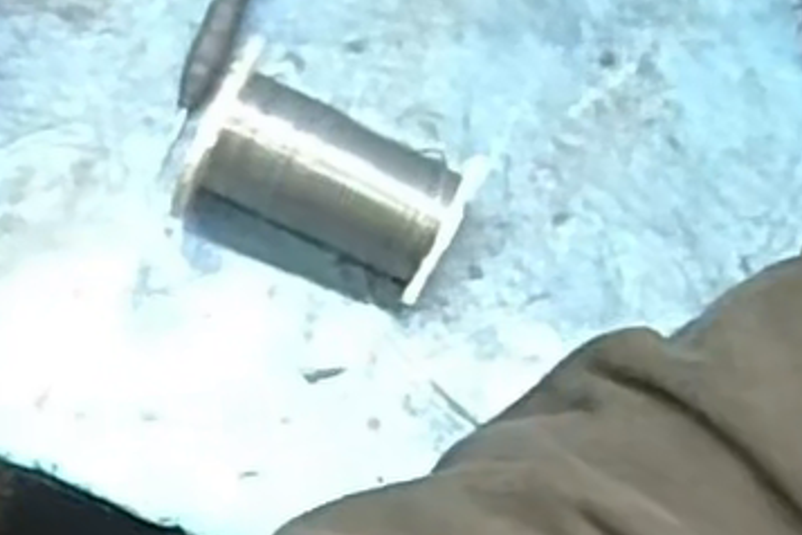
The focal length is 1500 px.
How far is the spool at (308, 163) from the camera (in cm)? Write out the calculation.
Endpoints: (196, 117), (443, 258)
Real span ≈ 6.7 cm
Apparent span = √((443 - 196)² + (258 - 117)²) = 284 px
Distance from the camera = focal length × real span / apparent span = 1500 × 6.7 / 284 = 35.4 cm
